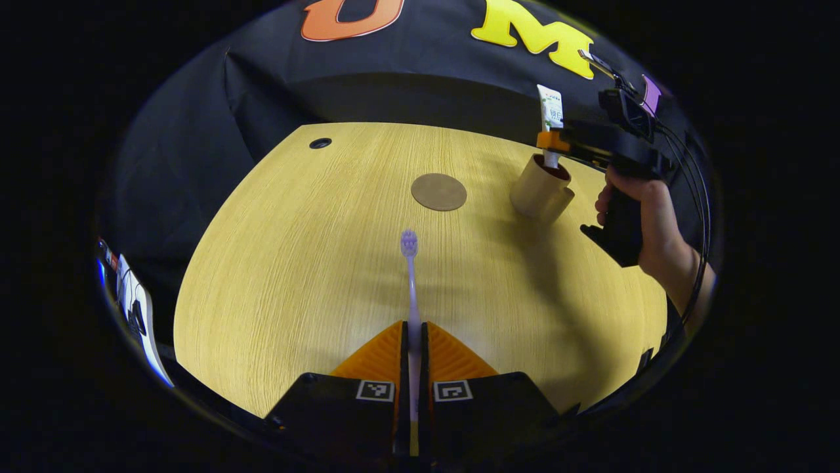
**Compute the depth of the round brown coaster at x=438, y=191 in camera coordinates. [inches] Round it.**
Roughly 13in from the viewpoint.

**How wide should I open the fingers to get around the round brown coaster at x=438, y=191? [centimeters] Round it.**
9cm wide.

